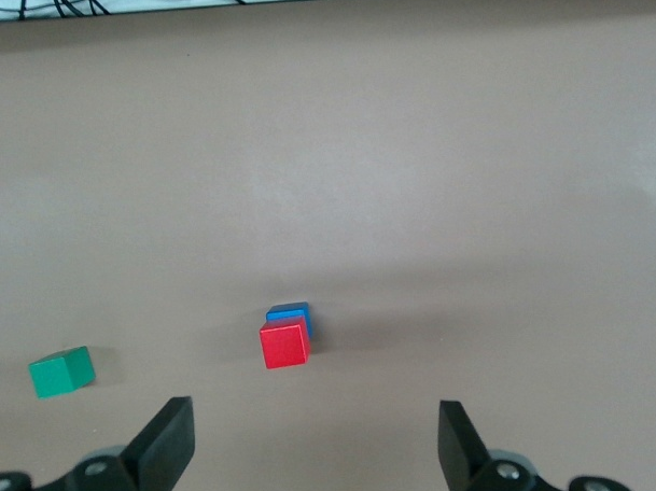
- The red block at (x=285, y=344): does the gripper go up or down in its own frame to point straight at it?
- down
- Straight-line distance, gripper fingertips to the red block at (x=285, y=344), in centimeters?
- 33.3 cm
